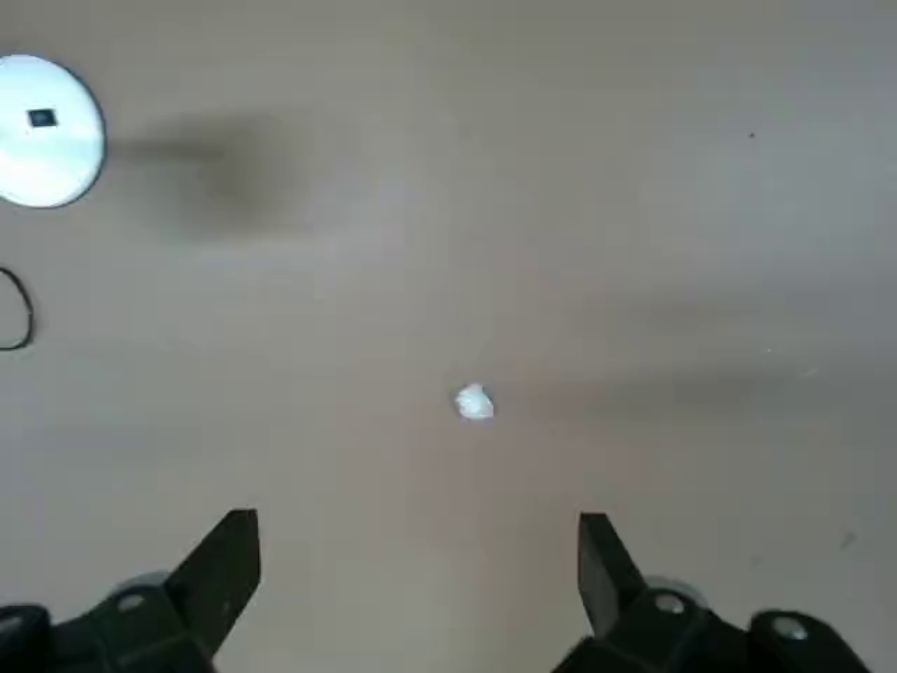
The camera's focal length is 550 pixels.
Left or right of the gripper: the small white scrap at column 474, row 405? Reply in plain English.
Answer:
To bring the tool in line with the small white scrap at column 474, row 405, nudge it right.
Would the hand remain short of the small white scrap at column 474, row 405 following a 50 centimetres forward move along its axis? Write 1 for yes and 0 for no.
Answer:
0
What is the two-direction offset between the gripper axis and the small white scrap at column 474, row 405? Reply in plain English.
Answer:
To center the small white scrap at column 474, row 405 on the tool axis, the gripper moves 2.4 centimetres right and 5.4 centimetres down.
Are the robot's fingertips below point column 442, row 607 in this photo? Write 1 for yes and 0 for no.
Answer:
0.
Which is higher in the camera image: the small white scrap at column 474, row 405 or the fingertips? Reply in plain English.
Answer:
In the camera image, the small white scrap at column 474, row 405 appears higher than the fingertips.
